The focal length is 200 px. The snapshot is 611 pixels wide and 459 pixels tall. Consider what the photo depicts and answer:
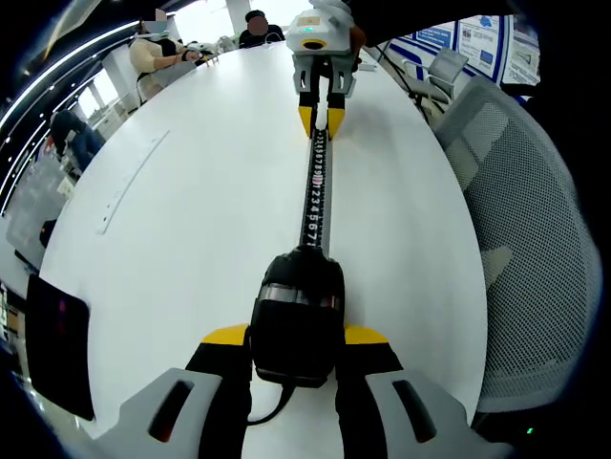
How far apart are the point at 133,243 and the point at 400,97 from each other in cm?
59.3

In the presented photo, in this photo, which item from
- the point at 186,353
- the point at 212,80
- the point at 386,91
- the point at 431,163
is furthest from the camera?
the point at 212,80

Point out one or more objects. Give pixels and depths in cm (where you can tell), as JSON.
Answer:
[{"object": "blade", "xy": [315, 191], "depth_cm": 22.0}, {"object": "case", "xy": [298, 316], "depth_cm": 9.0}, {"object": "mesh office chair", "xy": [525, 240]}]

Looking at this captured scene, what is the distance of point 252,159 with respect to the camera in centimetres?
27.0

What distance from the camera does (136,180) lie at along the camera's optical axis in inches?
11.84

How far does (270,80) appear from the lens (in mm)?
456

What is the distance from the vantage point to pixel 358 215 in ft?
0.678

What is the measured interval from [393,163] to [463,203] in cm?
11.1

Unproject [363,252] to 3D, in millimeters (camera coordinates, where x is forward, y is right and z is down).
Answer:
(185, 59, 19)

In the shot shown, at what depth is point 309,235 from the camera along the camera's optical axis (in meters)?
0.195

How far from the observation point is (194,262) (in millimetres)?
198

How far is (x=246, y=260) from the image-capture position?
19.4 cm

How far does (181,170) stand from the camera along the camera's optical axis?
0.929ft

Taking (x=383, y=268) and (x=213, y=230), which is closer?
(x=383, y=268)

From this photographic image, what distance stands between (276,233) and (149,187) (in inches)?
10.38

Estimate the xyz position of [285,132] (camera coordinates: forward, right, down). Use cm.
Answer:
(29.6, -2.4, -15.9)

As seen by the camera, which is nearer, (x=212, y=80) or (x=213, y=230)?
(x=213, y=230)

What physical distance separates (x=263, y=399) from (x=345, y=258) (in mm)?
149
